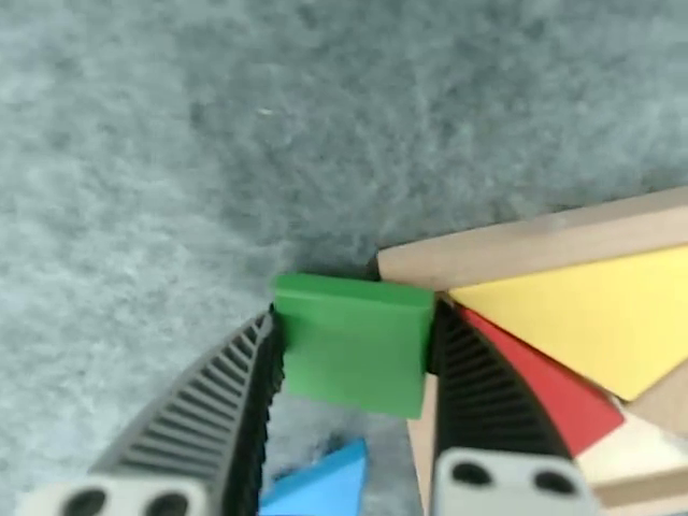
The z-distance from the camera to the spot at pixel (392,89) is 113 mm.
From the lens, the spot at pixel (473,36) is about 107 mm away.
From where the picture was taken, the spot at pixel (289,474) is about 166 mm away.
The distance between the camera and the spot at pixel (531,400) comes out to 93 mm.
Looking at the spot at pixel (77,312) and the spot at pixel (632,123), the one further back is the spot at pixel (77,312).
The spot at pixel (157,300) sits 144 mm from the camera.
